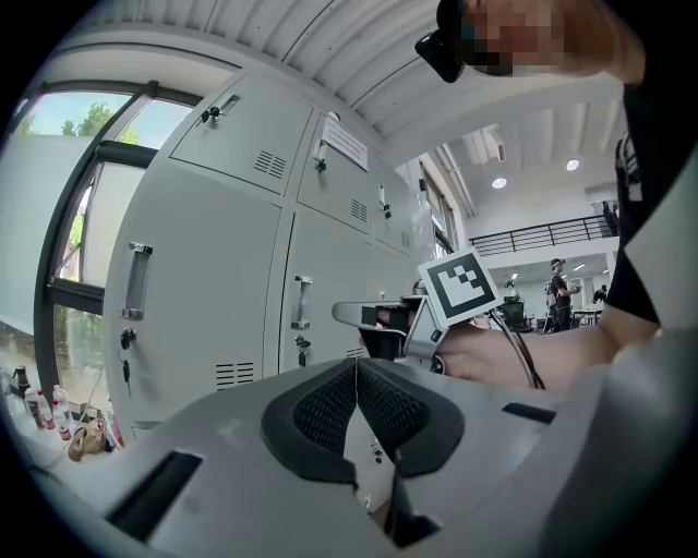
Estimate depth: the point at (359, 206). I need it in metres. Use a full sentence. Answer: From the viewpoint of this photo, the point at (359, 206) is 0.511 m away.
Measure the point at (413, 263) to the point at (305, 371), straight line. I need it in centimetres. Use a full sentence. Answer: A string stretched from the point at (413, 263) to the point at (305, 371) would measure 73.1 cm.
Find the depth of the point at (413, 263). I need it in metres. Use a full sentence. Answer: The z-distance from the camera to the point at (413, 263) is 0.733 m.
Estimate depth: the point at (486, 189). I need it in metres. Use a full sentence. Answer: The estimated depth of the point at (486, 189) from the camera is 4.480 m.
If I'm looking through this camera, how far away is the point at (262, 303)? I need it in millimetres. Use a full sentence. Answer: The distance between the lens and the point at (262, 303) is 285 mm.
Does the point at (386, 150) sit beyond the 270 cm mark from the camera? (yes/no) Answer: no
